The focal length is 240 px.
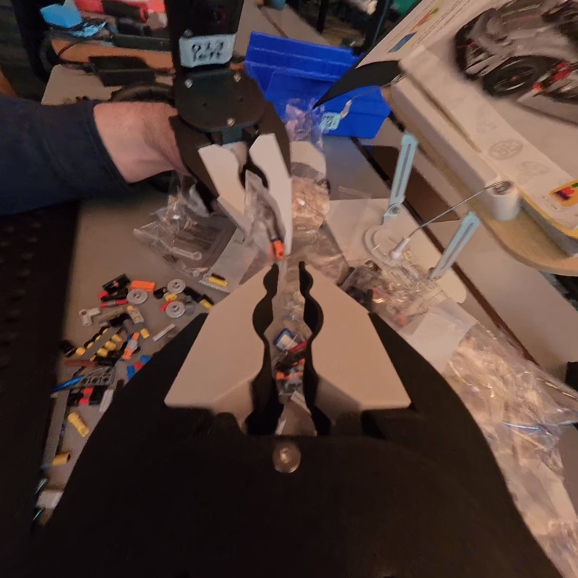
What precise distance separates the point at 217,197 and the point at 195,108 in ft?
0.234

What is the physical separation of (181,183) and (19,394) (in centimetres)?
27.0

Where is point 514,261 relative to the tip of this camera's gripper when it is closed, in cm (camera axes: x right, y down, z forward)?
(39.7, -3.4, 27.5)

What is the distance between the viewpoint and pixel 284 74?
0.423 m

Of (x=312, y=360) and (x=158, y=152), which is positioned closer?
(x=312, y=360)

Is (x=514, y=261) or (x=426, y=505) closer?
(x=426, y=505)

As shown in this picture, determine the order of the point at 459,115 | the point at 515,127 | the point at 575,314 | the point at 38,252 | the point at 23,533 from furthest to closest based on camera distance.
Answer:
the point at 575,314 → the point at 38,252 → the point at 459,115 → the point at 515,127 → the point at 23,533

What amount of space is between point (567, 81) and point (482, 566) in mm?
299

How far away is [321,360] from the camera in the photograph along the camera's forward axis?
7.5 cm

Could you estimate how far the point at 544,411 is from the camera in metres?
0.204

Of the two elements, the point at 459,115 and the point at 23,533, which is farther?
the point at 459,115

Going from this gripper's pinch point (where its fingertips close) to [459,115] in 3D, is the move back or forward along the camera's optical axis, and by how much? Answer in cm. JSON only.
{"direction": "forward", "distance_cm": 6.3}

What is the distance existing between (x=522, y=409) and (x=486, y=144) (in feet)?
0.748

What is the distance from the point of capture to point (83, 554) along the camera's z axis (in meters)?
0.038

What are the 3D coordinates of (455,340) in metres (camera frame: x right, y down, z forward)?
(0.168, 0.052, 0.245)

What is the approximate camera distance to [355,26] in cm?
278.1

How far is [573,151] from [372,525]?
256 millimetres

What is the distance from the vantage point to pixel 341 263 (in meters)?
0.318

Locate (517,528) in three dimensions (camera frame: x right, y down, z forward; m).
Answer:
(0.041, 0.043, 0.044)

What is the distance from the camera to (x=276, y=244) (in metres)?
0.193

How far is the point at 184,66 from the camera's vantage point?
185mm

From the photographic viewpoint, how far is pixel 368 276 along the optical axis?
30.3cm

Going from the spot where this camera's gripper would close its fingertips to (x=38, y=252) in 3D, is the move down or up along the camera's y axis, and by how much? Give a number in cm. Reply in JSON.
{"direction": "up", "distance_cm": 2.2}

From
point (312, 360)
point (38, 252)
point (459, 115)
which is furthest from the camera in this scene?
point (38, 252)

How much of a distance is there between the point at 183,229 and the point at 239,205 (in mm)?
165

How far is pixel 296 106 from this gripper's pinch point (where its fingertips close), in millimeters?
452

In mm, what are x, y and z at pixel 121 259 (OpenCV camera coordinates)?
(-196, -35, 283)
